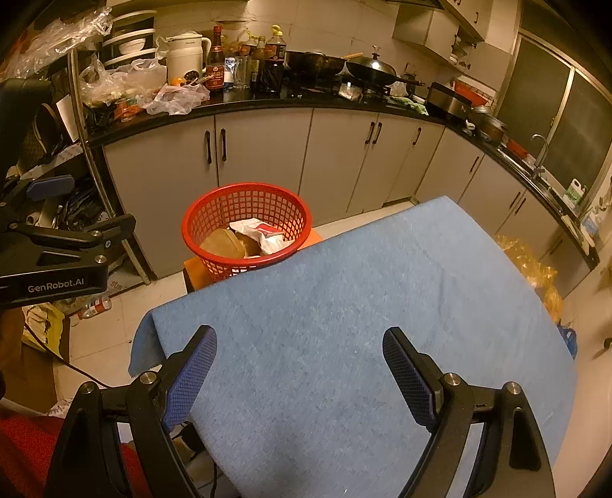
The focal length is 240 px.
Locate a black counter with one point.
(265, 101)
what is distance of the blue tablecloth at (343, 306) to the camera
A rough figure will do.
12 inches
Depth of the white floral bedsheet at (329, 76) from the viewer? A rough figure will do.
I can't tell, because I don't see any white floral bedsheet.
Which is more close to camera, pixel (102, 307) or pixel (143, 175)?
Pixel (143, 175)
